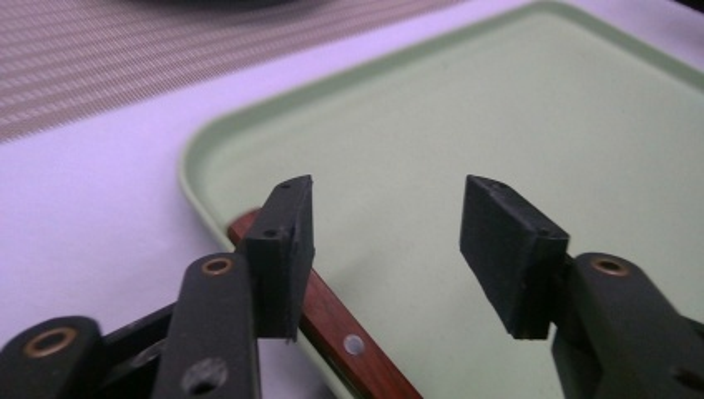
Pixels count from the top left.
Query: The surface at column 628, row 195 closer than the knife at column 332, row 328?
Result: no
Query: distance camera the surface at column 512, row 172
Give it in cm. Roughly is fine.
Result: 20 centimetres
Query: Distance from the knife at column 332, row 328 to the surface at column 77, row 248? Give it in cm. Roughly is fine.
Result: 10 centimetres
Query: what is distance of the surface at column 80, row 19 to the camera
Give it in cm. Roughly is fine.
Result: 21 centimetres
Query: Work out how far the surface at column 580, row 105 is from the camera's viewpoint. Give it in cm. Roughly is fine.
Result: 25 centimetres
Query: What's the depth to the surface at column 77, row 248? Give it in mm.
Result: 130 millimetres
